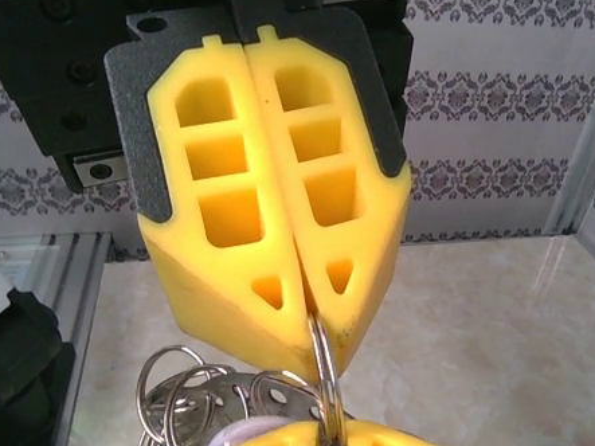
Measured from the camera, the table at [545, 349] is 24.0 in away.
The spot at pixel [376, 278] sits 3.8 in from the camera.
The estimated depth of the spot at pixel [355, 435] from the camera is 3.2 in.
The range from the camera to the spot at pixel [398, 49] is 5.9 in.
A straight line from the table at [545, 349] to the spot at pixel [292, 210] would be 24.2 in long.
